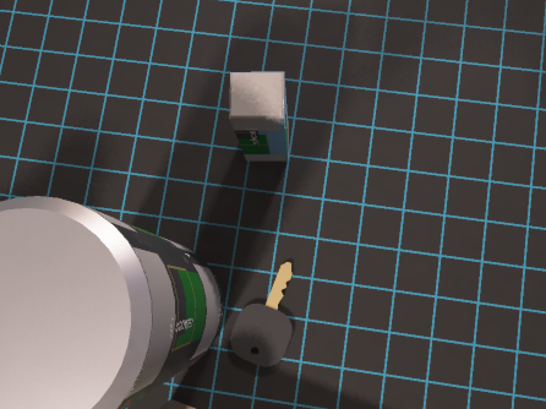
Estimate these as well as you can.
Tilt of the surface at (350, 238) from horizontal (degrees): 0
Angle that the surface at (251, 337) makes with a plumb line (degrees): 90
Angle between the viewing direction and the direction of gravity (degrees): 11
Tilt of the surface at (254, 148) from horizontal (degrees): 90
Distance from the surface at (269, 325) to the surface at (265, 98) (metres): 0.11
